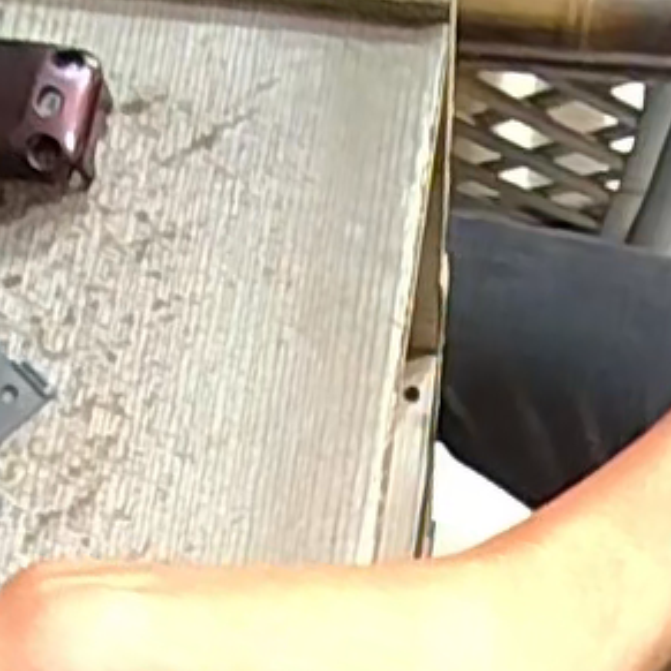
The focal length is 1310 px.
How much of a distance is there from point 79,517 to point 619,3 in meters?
0.631

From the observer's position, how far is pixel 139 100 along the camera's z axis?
0.308 meters

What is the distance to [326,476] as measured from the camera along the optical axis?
28.2 centimetres

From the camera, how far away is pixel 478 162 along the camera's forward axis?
1033 millimetres

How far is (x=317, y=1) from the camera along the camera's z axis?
0.306 meters

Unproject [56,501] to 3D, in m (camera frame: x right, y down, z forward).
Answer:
(-0.060, 0.036, 0.283)

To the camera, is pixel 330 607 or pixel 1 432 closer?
pixel 330 607

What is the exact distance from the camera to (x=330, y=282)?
0.293 m

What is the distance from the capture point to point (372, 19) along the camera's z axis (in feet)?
1.008

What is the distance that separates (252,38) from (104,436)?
0.327 feet

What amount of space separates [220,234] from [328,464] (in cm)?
5.9

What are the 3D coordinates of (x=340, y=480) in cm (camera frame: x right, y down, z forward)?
(0.1, 3.1, 28.1)

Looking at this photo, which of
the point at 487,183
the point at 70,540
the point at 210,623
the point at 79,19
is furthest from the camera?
the point at 487,183

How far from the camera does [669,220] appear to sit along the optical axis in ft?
3.658

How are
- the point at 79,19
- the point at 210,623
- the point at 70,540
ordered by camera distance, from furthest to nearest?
the point at 79,19, the point at 70,540, the point at 210,623

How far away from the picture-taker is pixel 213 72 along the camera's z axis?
0.308 meters

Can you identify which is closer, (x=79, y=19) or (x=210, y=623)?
(x=210, y=623)

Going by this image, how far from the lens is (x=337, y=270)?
29.4 cm

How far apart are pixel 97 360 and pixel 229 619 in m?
0.099

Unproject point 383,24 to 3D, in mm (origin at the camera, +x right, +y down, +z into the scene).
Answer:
(11, -73, 306)

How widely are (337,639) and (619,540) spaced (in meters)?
0.067
